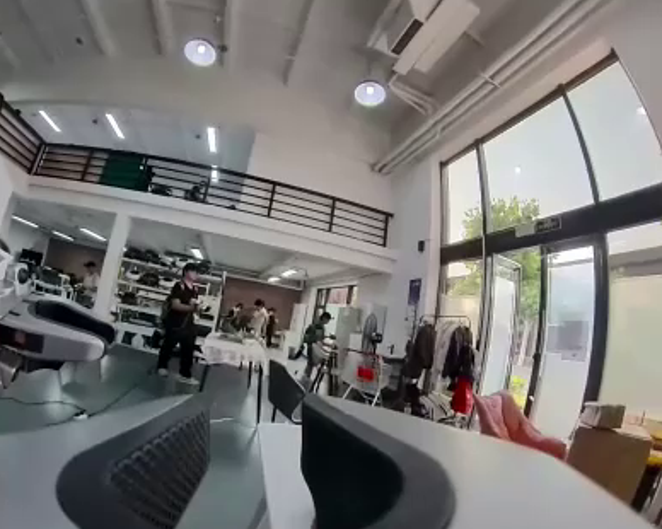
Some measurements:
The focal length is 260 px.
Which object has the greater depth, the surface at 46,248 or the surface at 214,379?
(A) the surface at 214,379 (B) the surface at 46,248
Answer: B
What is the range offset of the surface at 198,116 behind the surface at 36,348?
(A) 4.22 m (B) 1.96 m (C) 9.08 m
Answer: A
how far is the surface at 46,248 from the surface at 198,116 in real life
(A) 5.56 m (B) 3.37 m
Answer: A
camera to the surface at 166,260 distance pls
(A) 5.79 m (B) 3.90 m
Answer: B
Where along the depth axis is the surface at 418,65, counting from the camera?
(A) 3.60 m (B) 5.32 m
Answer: A
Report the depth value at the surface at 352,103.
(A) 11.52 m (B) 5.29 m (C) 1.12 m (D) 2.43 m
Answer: B
